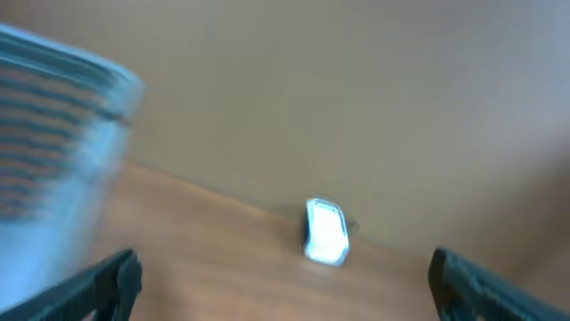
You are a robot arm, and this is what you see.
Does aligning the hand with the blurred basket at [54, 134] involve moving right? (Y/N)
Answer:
N.
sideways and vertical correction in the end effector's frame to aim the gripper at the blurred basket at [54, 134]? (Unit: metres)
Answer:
0.288 m to the left, 0.054 m down.
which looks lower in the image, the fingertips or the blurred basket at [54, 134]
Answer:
The fingertips.
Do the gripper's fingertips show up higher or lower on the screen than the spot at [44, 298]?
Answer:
Higher.
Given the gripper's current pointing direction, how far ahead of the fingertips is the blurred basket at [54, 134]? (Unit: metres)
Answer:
0.264 m.
